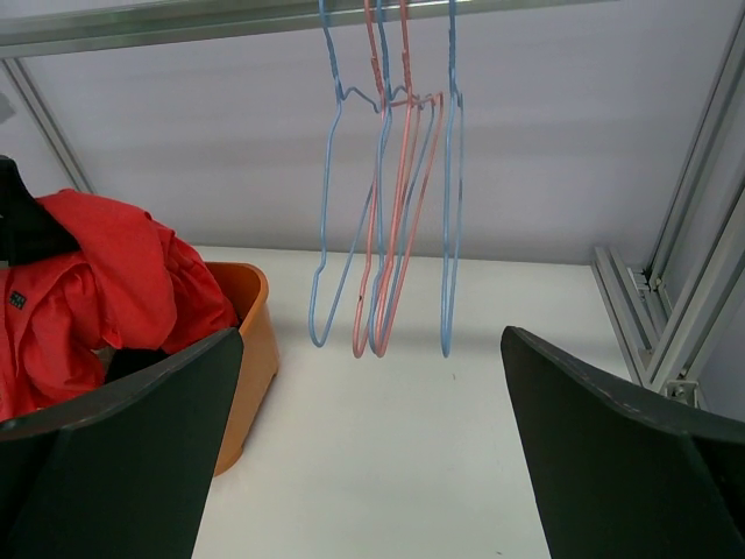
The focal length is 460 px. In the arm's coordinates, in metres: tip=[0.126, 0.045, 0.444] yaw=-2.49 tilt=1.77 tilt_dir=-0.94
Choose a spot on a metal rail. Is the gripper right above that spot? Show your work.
Metal rail: at (177, 20)
Where the gripper would land: below the picture
Offset right in the picture ≈ -0.166 m
Offset up in the picture ≈ 0.343 m
Picture right, in the arm's axes = (cos(yaw), sin(yaw)) = (cos(-2.49), sin(-2.49)) = (-0.795, -0.606)
Picture up, in the arm's axes = (-sin(yaw), cos(yaw)) = (0.606, -0.795)
Move = offset right × picture right + offset up × picture up = -0.166 × (-0.795, -0.606) + 0.343 × (0.606, -0.795) = (0.340, -0.172) m
New position = tip + move = (0.126, 0.045) + (0.340, -0.172) = (0.466, -0.127) m
Length of the move = √(0.340² + (-0.172)²) = 0.381 m
Lined up (within 0.02 m)? 0.381 ≥ 0.02, so no
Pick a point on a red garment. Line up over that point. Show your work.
Red garment: at (137, 290)
Where the gripper would land: below the picture
Offset right in the picture ≈ -0.267 m
Offset up in the picture ≈ 0.257 m
Picture right, in the arm's axes = (cos(yaw), sin(yaw)) = (cos(-2.49), sin(-2.49)) = (-0.795, -0.606)
Picture up, in the arm's axes = (-sin(yaw), cos(yaw)) = (0.606, -0.795)
Move = offset right × picture right + offset up × picture up = -0.267 × (-0.795, -0.606) + 0.257 × (0.606, -0.795) = (0.368, -0.043) m
New position = tip + move = (0.126, 0.045) + (0.368, -0.043) = (0.494, 0.002) m
Length of the move = √(0.368² + (-0.043)²) = 0.371 m
Lined up to begin with (within 0.02 m)? 0.371 ≥ 0.02, so no
